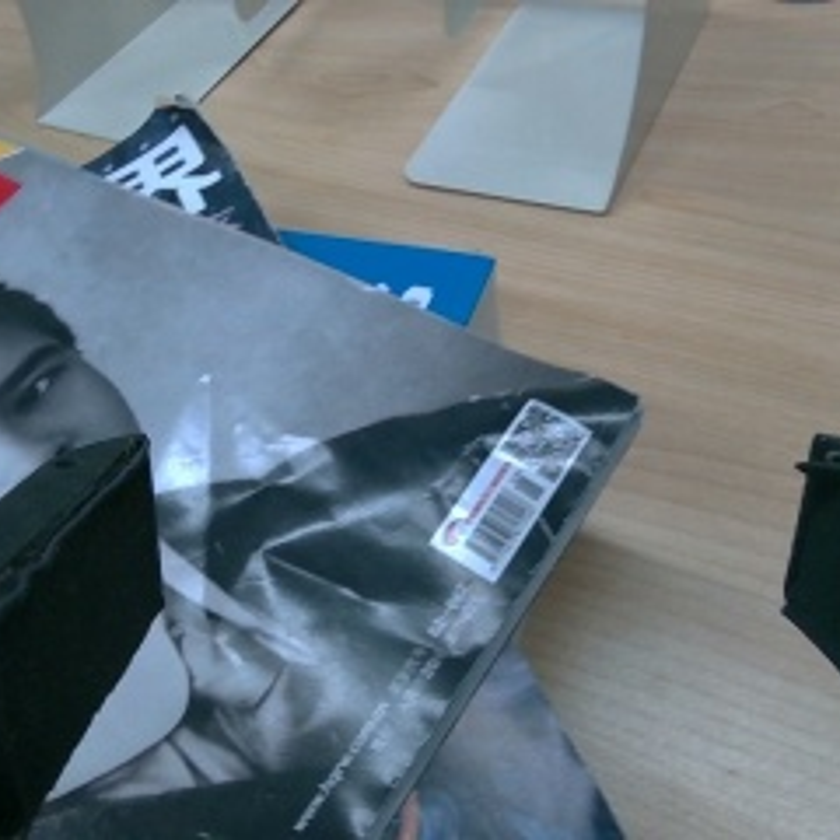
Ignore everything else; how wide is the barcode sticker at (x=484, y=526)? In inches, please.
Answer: 0.5
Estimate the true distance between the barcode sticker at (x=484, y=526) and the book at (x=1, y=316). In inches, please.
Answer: 5.9
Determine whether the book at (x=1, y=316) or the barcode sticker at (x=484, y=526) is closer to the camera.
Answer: barcode sticker
